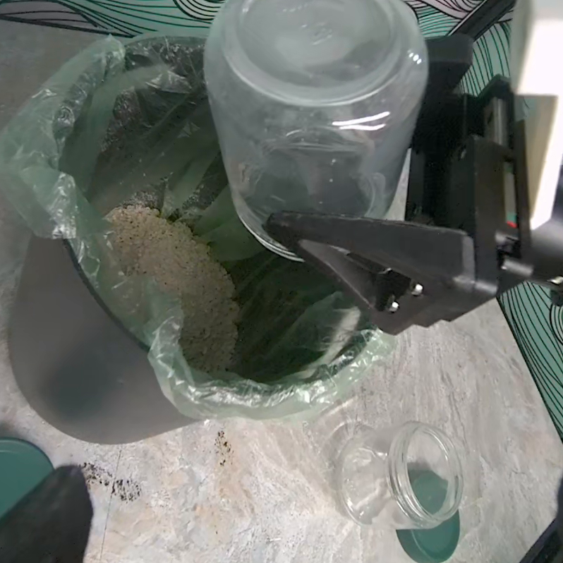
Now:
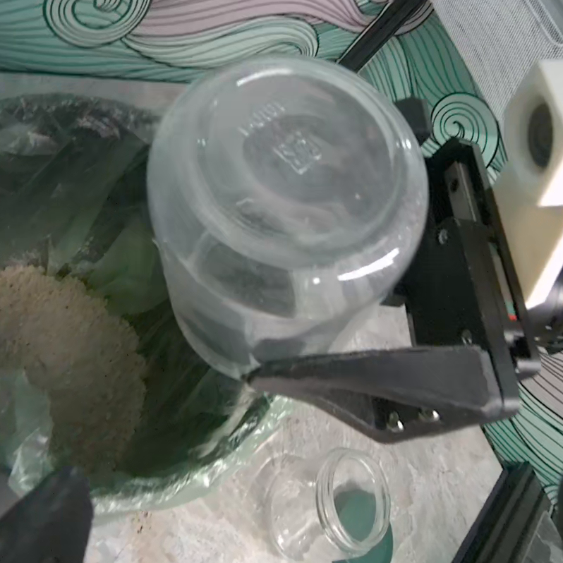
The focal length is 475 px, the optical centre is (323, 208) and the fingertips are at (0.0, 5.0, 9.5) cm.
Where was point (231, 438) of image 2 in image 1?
[329, 366]
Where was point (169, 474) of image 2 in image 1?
[276, 384]
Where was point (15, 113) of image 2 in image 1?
[160, 52]
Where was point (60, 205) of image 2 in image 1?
[182, 148]
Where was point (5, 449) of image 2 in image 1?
[144, 332]
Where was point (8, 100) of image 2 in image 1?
[155, 40]
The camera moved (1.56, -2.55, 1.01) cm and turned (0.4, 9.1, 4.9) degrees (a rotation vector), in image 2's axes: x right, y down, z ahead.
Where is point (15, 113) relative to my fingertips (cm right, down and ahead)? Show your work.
Same point in image 1: (160, 52)
Lens distortion: small, but non-square pixels can throw off triangulation
Depth by eye: about 23.5 cm
Right of the camera: about -15.2 cm
Down from the camera: about -4.4 cm
From the fingertips = (right, down, depth) - fingertips = (-15.2, -4.4, 23.5) - (0.0, 5.0, 9.5) = (-15.2, -9.4, 14.0) cm
Between the fingers? no
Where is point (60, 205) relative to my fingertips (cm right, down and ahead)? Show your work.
Same point in image 1: (182, 148)
Lens distortion: small, but non-square pixels can throw off triangulation
Depth by eye: about 28.8 cm
Right of the camera = (x - centre x) * depth / focal length = (60 - 323) * 28.8 / 475 = -15.9 cm
Down from the camera = (y - centre y) * depth / focal length = (205 - 208) * 28.8 / 475 = -0.2 cm
From the fingertips = (right, down, depth) - fingertips = (-15.9, -0.2, 28.8) - (0.0, 5.0, 9.5) = (-15.9, -5.2, 19.3) cm
Between the fingers? no
